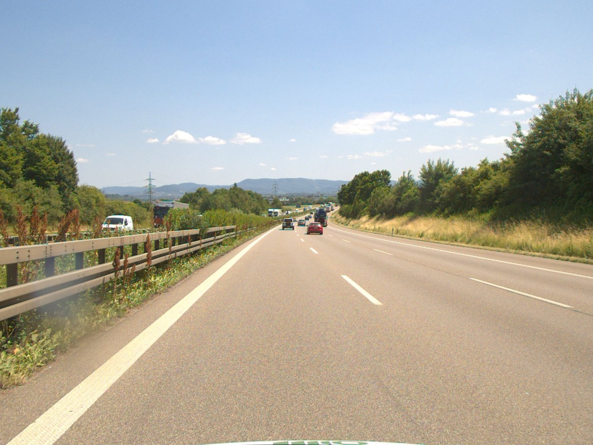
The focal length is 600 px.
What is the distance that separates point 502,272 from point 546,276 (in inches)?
56.8

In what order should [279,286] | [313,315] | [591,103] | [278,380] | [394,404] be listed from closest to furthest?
[394,404], [278,380], [313,315], [279,286], [591,103]

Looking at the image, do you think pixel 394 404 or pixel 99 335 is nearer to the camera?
pixel 394 404

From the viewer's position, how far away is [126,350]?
22.9 feet

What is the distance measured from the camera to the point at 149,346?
23.9 ft

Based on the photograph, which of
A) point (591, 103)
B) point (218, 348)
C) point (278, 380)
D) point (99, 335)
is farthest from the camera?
point (591, 103)

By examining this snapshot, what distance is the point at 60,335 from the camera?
7210 millimetres

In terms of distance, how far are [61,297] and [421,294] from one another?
25.6 feet

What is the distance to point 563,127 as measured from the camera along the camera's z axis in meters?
45.3

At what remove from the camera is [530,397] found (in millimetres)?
5457

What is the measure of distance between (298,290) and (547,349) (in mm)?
6678

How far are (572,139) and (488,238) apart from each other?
9.25 m

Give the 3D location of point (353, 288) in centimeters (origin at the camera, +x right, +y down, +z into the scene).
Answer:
(133, 148, 1401)

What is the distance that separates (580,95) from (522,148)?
5.54 meters

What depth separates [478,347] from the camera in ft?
24.8

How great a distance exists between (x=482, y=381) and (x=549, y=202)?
43112 millimetres

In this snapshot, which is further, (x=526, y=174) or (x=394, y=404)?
(x=526, y=174)

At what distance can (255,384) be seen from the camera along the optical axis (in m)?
5.69

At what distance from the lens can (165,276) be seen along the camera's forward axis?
552 inches

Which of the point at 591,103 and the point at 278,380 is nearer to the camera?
the point at 278,380

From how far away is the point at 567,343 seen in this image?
7.96m

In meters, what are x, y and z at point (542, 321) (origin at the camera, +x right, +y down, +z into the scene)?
(3.95, 1.52, 9.68)

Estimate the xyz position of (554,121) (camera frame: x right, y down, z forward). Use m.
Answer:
(19.54, -7.29, 45.59)
